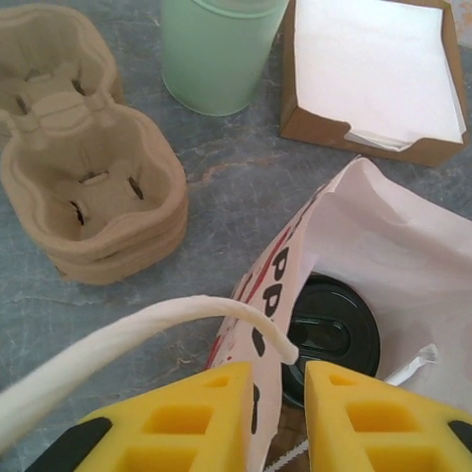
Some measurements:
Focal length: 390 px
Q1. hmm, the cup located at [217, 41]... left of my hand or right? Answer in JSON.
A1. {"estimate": "left"}

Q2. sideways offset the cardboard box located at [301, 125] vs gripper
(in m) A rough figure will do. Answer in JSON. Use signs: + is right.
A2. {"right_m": 0.02}

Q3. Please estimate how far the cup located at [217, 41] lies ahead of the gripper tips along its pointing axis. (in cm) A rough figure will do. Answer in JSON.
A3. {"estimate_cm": 29}

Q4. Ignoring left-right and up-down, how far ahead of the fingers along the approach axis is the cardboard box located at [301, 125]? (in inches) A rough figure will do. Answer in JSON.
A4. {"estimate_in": 14}

